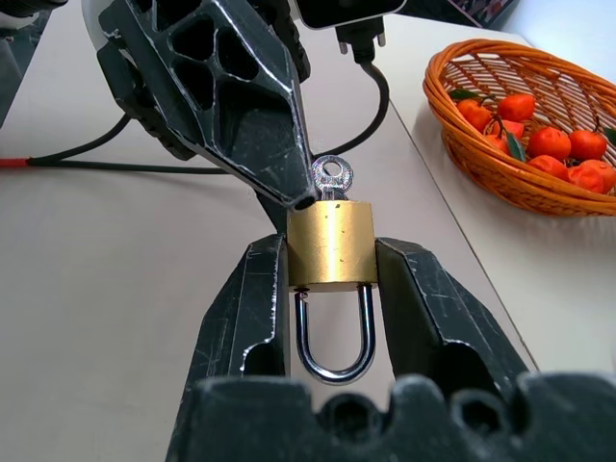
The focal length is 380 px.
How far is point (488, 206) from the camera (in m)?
0.389
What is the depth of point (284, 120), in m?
0.079
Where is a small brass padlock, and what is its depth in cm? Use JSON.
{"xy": [330, 235], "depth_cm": 9.3}
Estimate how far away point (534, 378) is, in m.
0.050
